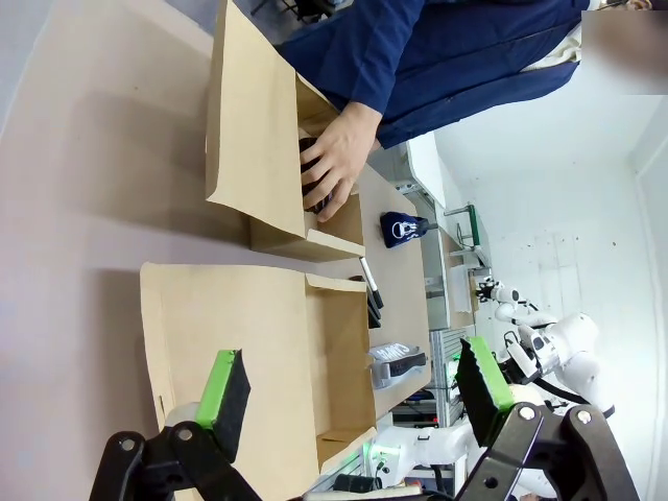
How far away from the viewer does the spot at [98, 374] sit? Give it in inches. Approximately 10.8 in.
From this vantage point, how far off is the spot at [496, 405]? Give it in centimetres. It's about 9.8 cm away.
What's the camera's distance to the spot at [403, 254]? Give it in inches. I'd say 40.9 in.
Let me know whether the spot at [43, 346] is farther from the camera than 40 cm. No.
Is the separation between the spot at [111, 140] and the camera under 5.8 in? No.
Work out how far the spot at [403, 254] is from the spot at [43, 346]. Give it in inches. roughly 36.0 in
